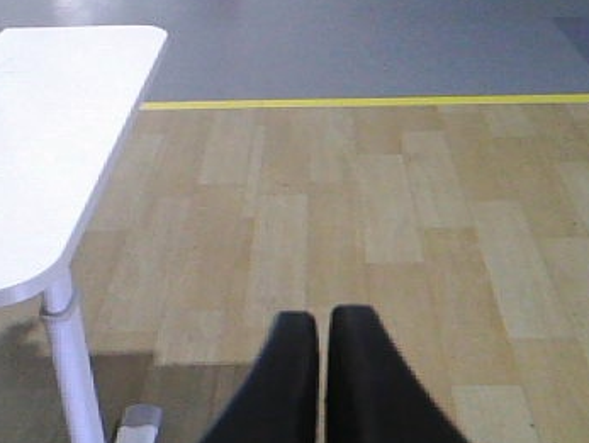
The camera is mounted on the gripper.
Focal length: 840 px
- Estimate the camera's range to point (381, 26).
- That's 3.06 m.
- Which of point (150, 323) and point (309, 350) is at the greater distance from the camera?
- Looks like point (150, 323).
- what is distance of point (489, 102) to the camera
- The camera is 2.46 m from point (489, 102).
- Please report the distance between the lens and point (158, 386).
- Roughly 1.49 m from the viewpoint.
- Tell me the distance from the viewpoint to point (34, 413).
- 1.44 m, roughly.
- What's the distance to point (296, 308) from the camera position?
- Estimated at 1.66 m.
